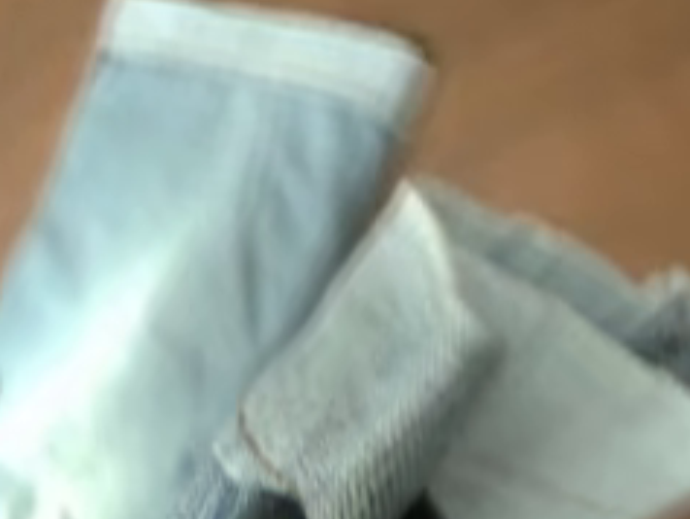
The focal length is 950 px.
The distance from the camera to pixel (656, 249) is 32.4 cm.
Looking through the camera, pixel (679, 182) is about 32.3 cm away.
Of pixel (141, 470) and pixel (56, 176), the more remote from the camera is pixel (56, 176).
